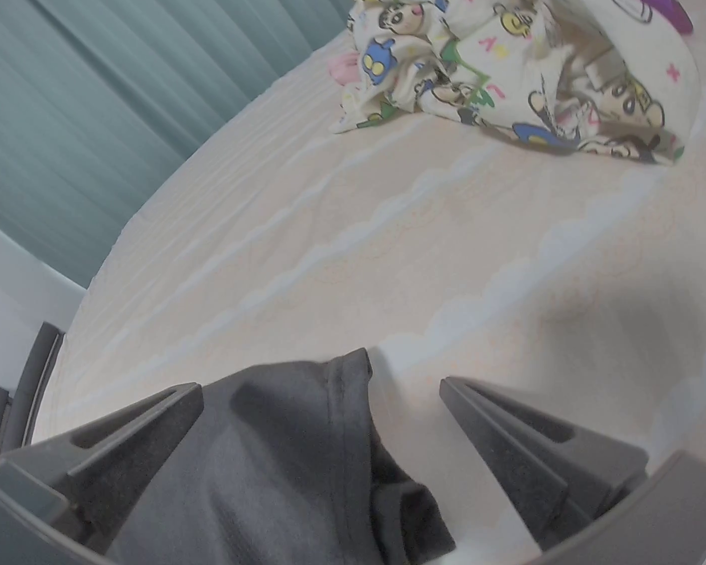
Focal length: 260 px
So how far is pixel [374, 308] from pixel [293, 359]? Report lengths in mm. Leave out the unit. -> 50
distance camera pixel [374, 308]
Report lengths in mm. Leave out the unit. -> 126
Does pixel [516, 117] or pixel [183, 102] sit farther from the camera? -> pixel [183, 102]
Pixel [500, 395] further away than pixel [225, 30]? -> no
How far off is pixel [423, 402] from pixel [516, 117]? Report lengths in mm. Leave out the unit. -> 137
Estimate the camera's range to pixel [293, 359]. Report lengths in mm. Leave out the unit. -> 133
How far does the camera sit from pixel [423, 402]? Report lengths in mm. Leave out the unit. -> 96
